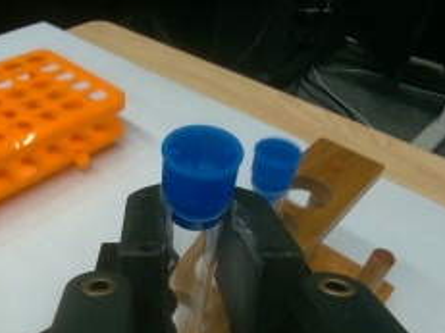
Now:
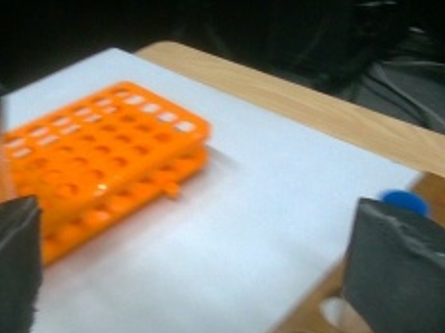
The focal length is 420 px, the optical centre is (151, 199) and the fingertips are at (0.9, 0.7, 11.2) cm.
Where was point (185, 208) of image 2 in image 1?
[96, 181]
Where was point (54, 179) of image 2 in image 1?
out of view
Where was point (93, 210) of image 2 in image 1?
out of view
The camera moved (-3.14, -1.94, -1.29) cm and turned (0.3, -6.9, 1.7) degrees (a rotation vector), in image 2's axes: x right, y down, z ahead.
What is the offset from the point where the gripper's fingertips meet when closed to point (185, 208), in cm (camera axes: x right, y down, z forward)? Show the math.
In image 1: (96, 181)
Lens distortion: small
With the camera's turn undone = (96, 181) rotated by (-0.3, 6.9, -1.7) degrees = (146, 184)
Shift in x = 146 - 185 = -39 px
Pixels from centre = 146 - 151 = -5 px
Depth = (focal length × move right - pixels from centre × move ahead) / shift = (420 × (-3.14) - (-5) × (-1.29)) / (-39) = (-1318.8 - 6.45) / (-39) = -1325.25 / (-39) = 34.0 cm
Right of the camera = (x - centre x) × depth / focal length = (185 - 151) × 34.0 / 420 = 2.8 cm
Down from the camera = (y - centre y) × depth / focal length = (208 - 199) × 34.0 / 420 = 0.7 cm
From the fingertips = (right, down, depth) - fingertips = (2.8, 0.7, 34.0) - (0.9, 0.7, 11.2) = (1.9, 0.0, 22.8) cm
Would closing now pinch that exact spot? no
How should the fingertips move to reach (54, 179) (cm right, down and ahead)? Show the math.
In image 1: out of view, so can't triangulate
Depth by eye ≈ 31.4 cm
Right of the camera = (x - centre x) × depth / focal length = (54 - 151) × 31.4 / 420 = -7.3 cm
Down from the camera = (y - centre y) × depth / focal length = (179 - 199) × 31.4 / 420 = -1.5 cm
From the fingertips = (right, down, depth) - fingertips = (-7.3, -1.5, 31.4) - (0.9, 0.7, 11.2) = (-8.2, -2.2, 20.2) cm
Would closing now pinch that exact spot? no
